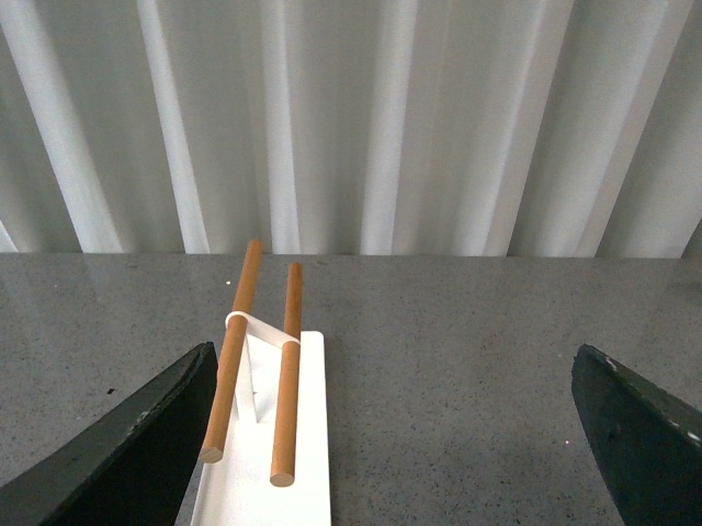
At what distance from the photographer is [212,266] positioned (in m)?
0.666

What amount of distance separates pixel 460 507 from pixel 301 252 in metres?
0.436

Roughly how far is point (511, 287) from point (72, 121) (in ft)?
2.115

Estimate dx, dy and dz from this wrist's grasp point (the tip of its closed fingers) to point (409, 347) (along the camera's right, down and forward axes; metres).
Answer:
(0.061, 0.072, 0.418)

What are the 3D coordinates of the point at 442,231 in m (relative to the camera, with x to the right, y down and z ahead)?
(0.150, -0.062, 0.718)

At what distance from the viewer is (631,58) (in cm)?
54.8

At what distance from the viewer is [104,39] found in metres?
0.544

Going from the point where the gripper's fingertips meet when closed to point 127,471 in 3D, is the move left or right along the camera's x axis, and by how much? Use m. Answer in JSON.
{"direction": "left", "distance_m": 0.043}

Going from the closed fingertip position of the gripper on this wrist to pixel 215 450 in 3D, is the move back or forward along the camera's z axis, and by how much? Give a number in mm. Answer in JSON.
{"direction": "forward", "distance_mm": 135}

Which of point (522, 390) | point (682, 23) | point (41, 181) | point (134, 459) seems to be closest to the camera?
point (134, 459)

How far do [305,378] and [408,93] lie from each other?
37.0 cm

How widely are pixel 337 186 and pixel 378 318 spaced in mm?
212

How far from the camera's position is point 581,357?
9.8 centimetres

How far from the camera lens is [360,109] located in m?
0.591

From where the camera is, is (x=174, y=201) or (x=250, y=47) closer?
(x=250, y=47)

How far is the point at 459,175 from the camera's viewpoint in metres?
0.662

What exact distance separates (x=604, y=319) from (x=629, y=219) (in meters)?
0.239

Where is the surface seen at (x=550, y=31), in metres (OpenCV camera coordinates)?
(0.242, -0.289, 0.526)

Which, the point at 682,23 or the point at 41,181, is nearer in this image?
the point at 682,23

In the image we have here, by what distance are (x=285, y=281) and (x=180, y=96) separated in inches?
10.91

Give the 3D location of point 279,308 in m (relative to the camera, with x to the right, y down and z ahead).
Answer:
(-0.094, 0.051, 0.579)

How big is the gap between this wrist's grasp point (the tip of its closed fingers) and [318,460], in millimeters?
319

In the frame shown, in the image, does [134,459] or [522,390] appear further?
[522,390]

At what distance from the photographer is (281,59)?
517 millimetres

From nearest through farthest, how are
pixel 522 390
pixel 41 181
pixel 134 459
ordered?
pixel 134 459
pixel 522 390
pixel 41 181

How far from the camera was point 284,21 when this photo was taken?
489 mm

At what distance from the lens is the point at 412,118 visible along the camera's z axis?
22.78 inches
